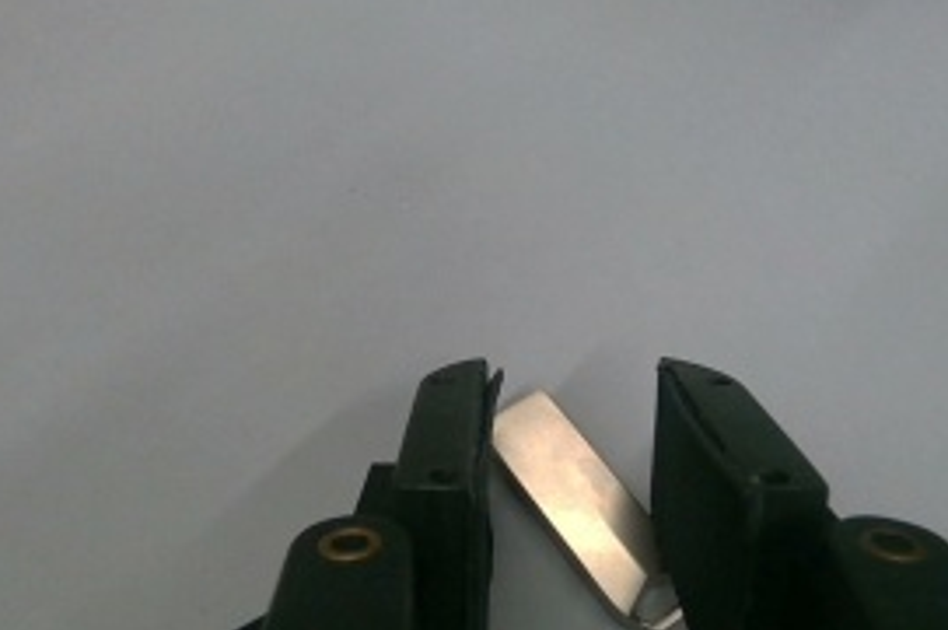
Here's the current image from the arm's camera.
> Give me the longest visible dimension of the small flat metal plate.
Roughly 3.9 centimetres
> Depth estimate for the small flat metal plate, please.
Roughly 10.9 centimetres
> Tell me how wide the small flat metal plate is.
Roughly 1.2 centimetres
